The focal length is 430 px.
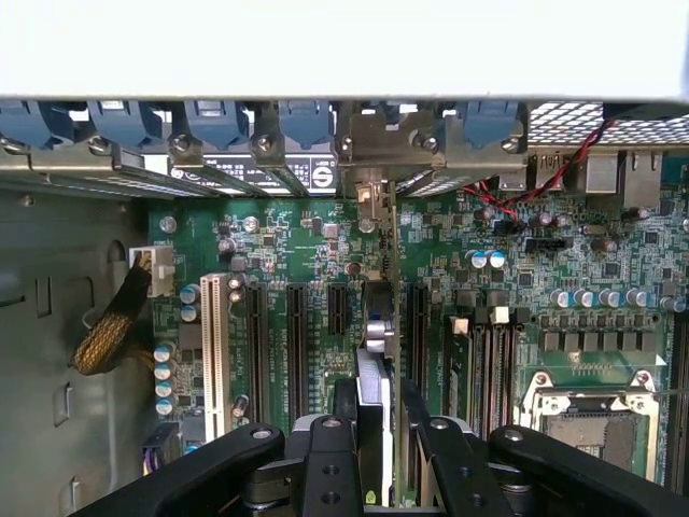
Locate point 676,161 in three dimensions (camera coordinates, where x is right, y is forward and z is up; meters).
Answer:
(0.165, 0.208, 0.051)

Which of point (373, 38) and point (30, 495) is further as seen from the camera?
point (30, 495)

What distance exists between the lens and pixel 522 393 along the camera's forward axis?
8.83 inches

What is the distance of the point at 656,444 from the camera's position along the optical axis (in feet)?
0.75

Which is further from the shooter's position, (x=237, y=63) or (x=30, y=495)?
(x=30, y=495)

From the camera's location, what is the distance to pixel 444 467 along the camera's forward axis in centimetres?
8.3

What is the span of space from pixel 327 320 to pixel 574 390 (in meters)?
0.14

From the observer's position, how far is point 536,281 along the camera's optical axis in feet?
0.72

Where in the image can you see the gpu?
[379, 371]

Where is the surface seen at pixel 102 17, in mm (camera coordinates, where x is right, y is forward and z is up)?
(-35, 60, 35)

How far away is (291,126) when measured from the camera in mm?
95

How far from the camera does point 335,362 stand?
221 millimetres

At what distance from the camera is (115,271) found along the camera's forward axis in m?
0.20

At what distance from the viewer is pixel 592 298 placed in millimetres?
219

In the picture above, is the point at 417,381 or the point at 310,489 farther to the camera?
the point at 417,381

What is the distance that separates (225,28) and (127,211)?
0.17m

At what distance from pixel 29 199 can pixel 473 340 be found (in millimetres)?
199

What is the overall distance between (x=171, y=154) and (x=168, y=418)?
0.537 feet
